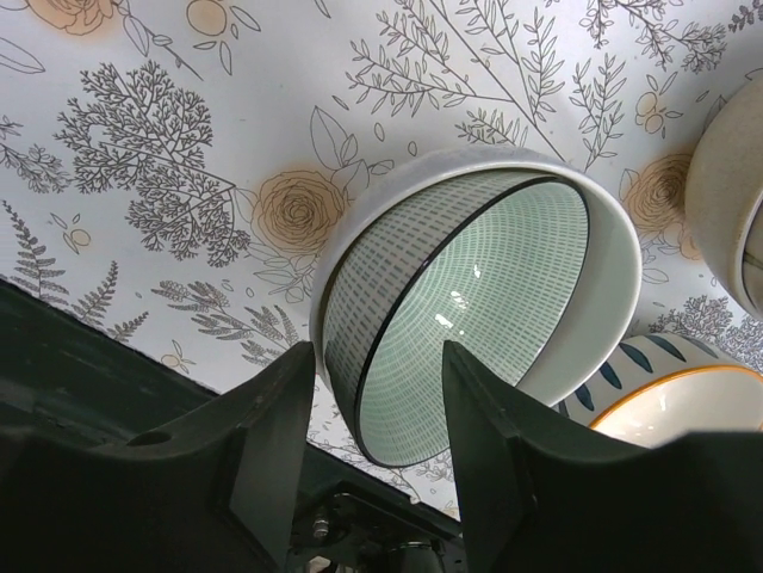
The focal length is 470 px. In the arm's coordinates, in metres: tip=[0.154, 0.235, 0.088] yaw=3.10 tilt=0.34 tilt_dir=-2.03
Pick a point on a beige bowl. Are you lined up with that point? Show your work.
Beige bowl: at (724, 184)
Going straight down, the gripper lands at: (355, 245)
Gap right in the image ≈ 0.132 m
Gap up in the image ≈ 0.039 m
Image right, in the arm's axes = (cos(yaw), sin(yaw)) = (cos(3.10), sin(3.10)) = (-0.999, 0.042)
Image up, in the arm's axes = (-sin(yaw), cos(yaw)) = (-0.042, -0.999)
Move = gap right × image right + gap up × image up = 0.132 × (-0.999, 0.042) + 0.039 × (-0.042, -0.999) = (-0.134, -0.033) m
New position = tip + move = (0.154, 0.235) + (-0.134, -0.033) = (0.020, 0.202) m
Distance to move = √((-0.134)² + (-0.033)²) = 0.138 m
Lined up (within 0.02 m)? 0.138 ≥ 0.02, so no
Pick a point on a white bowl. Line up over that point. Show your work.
White bowl: at (663, 387)
Going straight down, the gripper lands at: (355, 245)
Gap right in the image ≈ 0.141 m
Gap up in the image ≈ -0.060 m
Image right, in the arm's axes = (cos(yaw), sin(yaw)) = (cos(3.10), sin(3.10)) = (-0.999, 0.042)
Image up, in the arm's axes = (-sin(yaw), cos(yaw)) = (-0.042, -0.999)
Move = gap right × image right + gap up × image up = 0.141 × (-0.999, 0.042) + (-0.060) × (-0.042, -0.999) = (-0.138, 0.066) m
New position = tip + move = (0.154, 0.235) + (-0.138, 0.066) = (0.016, 0.301) m
Distance to move = √((-0.138)² + 0.066²) = 0.153 m
Lined up before the move (within 0.02 m)? 0.153 ≥ 0.02, so no
